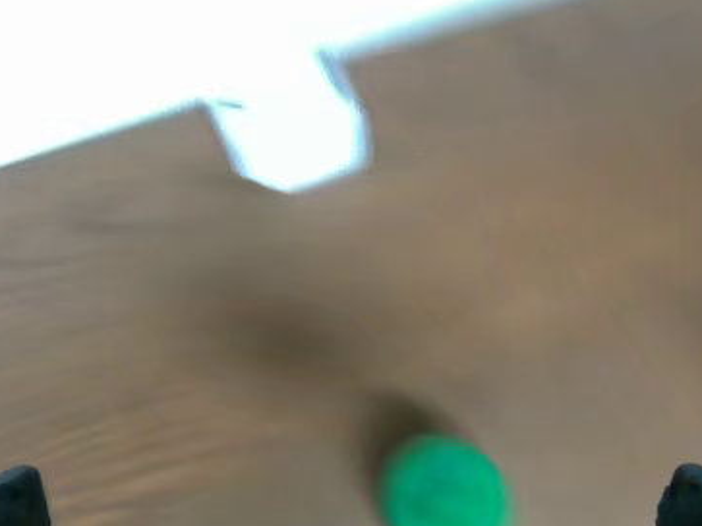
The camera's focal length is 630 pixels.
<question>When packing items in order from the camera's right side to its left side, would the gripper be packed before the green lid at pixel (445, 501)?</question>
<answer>no</answer>
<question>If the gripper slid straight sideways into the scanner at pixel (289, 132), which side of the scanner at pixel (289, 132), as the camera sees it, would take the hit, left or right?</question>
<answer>right</answer>
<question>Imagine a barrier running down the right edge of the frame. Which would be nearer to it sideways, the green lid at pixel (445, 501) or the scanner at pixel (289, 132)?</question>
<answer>the green lid</answer>
